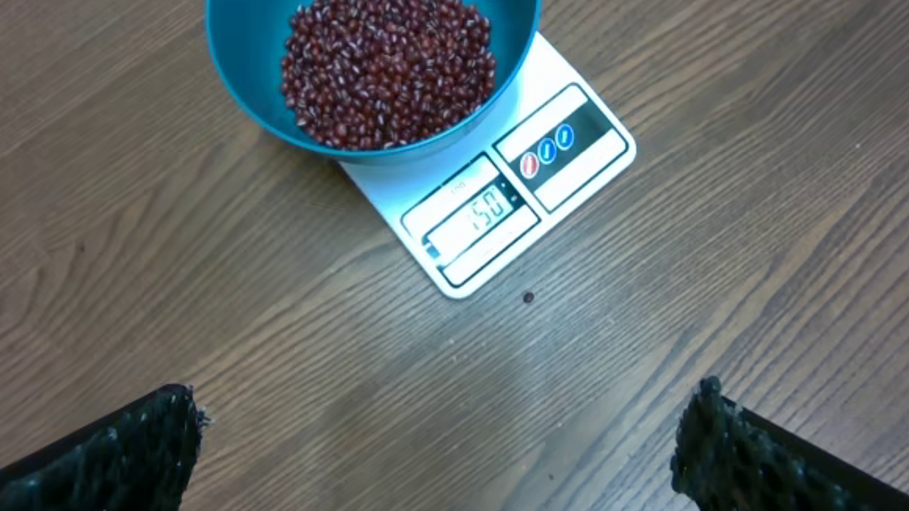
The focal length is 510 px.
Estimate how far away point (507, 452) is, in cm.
29.7
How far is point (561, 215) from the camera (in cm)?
30.9
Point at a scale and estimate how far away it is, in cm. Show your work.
Location: (470, 202)
Opposite edges: (398, 235), (587, 85)
Span in pixels = √((587 − 398)² + (235 − 85)²) = 241 px
Physical span ≈ 15.0 cm
Distance = focal length × physical span ÷ span in pixels = 510 × 15.0 ÷ 241 = 31.7 cm
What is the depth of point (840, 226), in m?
0.312
